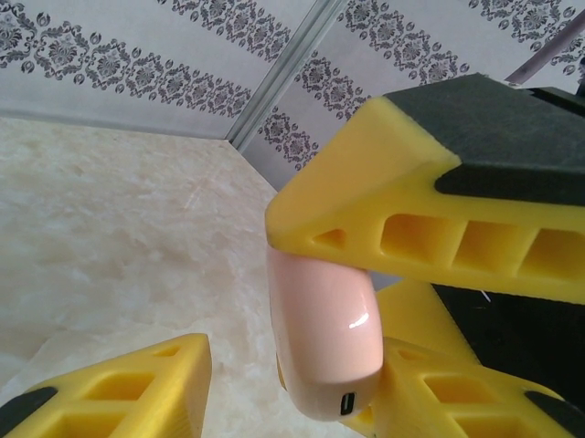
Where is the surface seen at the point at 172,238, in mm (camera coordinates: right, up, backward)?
(-127, -18, -400)

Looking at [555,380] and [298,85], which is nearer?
[555,380]

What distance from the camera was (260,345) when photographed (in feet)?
1.188

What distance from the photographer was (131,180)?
432mm

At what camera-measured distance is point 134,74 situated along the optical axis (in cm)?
49.8

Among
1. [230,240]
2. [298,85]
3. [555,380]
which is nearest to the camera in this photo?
[555,380]

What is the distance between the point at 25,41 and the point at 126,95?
14.8 centimetres

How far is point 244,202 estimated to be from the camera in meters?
0.576

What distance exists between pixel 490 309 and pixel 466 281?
0.224 ft

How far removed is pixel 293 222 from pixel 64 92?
19.35 inches

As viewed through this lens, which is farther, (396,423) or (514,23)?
(514,23)

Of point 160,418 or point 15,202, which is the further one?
point 15,202

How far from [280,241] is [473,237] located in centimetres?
3.7

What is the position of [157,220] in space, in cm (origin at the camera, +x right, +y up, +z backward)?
(-14.6, 0.2, -40.7)

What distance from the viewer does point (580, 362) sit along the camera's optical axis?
0.093 metres

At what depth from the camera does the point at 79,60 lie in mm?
429

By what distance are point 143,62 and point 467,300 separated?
0.517 m

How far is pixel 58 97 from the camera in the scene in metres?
0.441

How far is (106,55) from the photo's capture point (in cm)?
44.8

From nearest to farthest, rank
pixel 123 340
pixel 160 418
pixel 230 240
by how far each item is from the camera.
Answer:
pixel 160 418 < pixel 123 340 < pixel 230 240

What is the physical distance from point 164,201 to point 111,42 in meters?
0.208

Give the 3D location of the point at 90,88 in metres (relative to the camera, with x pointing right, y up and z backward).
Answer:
(-0.256, 0.174, -0.465)

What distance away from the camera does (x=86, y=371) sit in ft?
0.228
